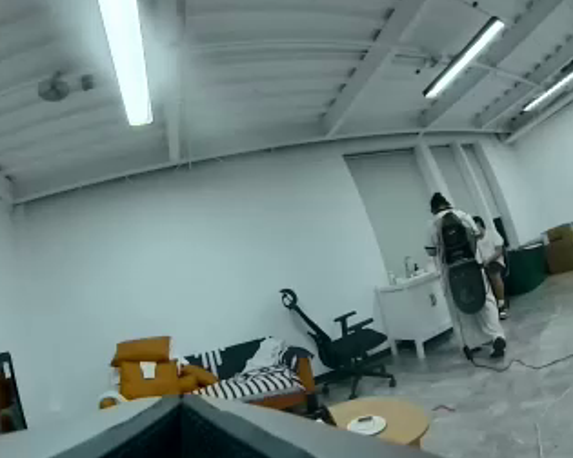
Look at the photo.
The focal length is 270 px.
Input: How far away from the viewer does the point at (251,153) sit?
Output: ~3.33 m
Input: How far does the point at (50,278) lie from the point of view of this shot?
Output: ~2.05 m
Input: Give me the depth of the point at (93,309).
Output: ~2.14 m
